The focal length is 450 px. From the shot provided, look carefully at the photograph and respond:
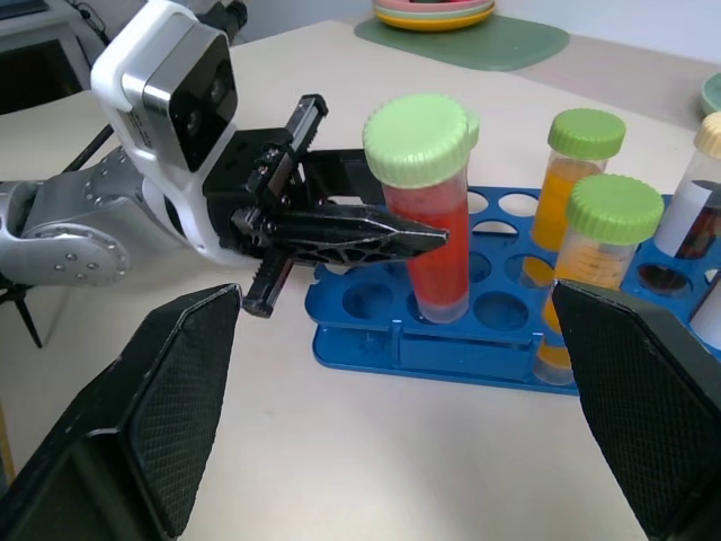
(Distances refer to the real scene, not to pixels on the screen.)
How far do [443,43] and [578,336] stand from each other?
0.653 metres

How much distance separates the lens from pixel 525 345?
0.713 ft

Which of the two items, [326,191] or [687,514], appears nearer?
[687,514]

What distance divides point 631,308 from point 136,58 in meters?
0.147

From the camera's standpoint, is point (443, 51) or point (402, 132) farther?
point (443, 51)

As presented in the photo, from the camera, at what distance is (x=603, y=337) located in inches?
3.22

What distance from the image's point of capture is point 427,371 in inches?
9.56

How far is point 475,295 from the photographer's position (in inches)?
9.13

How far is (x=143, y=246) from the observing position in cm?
23.3

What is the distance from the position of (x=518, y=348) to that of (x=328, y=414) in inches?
4.10

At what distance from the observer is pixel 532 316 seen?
22.1cm

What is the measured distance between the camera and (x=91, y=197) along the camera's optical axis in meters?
0.218

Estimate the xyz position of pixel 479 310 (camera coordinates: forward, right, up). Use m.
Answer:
(0.232, 0.064, -0.022)

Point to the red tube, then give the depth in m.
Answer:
(441, 272), 0.190 m

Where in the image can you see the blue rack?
(383, 344)

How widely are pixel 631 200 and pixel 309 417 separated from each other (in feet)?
0.598

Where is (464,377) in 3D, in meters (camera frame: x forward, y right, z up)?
(0.239, 0.058, -0.058)

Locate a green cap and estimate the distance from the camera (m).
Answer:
(615,210), 0.169 m

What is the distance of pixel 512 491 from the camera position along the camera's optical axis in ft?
0.663

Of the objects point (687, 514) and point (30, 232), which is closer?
point (687, 514)
